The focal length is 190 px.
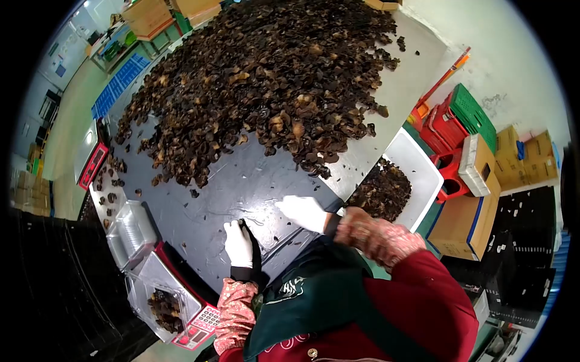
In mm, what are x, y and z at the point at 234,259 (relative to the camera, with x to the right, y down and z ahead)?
(-150, 182, 437)

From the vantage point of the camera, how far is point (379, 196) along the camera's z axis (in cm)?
94.1

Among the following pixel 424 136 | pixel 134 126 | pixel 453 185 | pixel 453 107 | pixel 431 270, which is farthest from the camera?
pixel 453 185

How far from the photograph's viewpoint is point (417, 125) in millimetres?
1383

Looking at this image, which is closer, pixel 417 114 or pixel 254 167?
pixel 254 167

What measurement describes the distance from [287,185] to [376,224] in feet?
0.89

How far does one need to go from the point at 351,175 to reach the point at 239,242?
14.87 inches

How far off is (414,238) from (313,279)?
23.2 centimetres

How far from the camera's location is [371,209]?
3.054ft

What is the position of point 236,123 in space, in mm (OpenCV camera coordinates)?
(-176, -204, 531)

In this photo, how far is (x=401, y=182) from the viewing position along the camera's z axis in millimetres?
975

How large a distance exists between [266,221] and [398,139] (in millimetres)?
808

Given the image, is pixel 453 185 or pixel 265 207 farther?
pixel 453 185

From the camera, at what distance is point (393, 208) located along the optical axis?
3.008 ft

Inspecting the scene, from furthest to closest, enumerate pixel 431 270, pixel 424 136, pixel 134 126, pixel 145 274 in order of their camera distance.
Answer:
1. pixel 424 136
2. pixel 134 126
3. pixel 145 274
4. pixel 431 270

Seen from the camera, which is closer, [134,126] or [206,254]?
[206,254]

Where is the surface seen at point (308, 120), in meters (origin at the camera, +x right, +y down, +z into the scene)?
(0.044, -0.199, 0.511)

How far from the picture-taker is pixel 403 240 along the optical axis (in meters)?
0.32

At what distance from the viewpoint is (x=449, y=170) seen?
95.3 centimetres

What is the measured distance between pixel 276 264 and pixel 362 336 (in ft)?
1.22

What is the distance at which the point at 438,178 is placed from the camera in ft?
2.52

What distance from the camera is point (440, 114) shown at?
1.12 meters

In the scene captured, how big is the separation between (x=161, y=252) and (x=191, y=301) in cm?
17.9
